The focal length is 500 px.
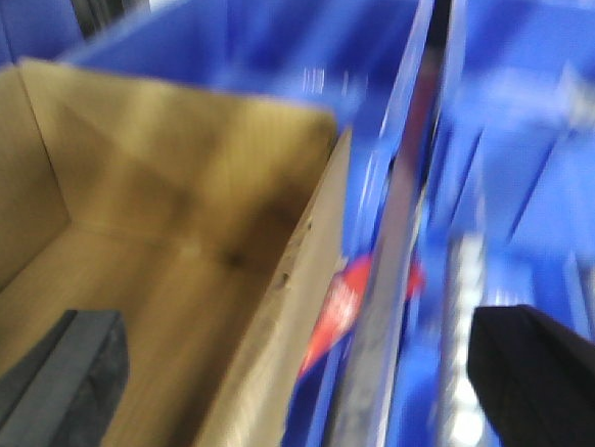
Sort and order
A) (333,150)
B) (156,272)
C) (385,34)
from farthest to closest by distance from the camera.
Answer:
1. (385,34)
2. (156,272)
3. (333,150)

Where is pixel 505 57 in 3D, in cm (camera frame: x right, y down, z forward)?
(34.0, -27.2, 82.7)

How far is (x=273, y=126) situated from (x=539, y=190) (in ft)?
0.88

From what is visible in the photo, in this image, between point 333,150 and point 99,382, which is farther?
point 333,150

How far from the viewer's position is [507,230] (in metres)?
0.54

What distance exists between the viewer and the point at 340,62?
2.810 ft

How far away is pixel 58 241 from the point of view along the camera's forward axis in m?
0.53

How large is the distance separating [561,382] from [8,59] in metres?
0.82

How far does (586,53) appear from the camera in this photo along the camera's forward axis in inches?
31.14

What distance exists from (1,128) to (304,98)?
0.47 m

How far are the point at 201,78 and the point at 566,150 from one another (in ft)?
1.80

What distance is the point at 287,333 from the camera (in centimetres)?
26.5

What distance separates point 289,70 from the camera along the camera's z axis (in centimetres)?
87.3

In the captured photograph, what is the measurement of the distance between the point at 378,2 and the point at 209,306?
563mm

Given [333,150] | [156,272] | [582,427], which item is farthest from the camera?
[156,272]

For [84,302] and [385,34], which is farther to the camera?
[385,34]

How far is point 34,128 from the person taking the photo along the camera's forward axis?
46.5cm

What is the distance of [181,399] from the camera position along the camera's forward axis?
405 millimetres

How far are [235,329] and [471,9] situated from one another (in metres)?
0.63

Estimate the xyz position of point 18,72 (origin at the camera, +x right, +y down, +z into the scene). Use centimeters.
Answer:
(-24.2, -13.2, 43.5)

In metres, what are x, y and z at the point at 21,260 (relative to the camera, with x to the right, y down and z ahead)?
(-0.268, 0.036, 0.493)

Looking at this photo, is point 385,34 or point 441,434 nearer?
point 441,434

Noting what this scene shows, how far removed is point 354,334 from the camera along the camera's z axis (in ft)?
1.44
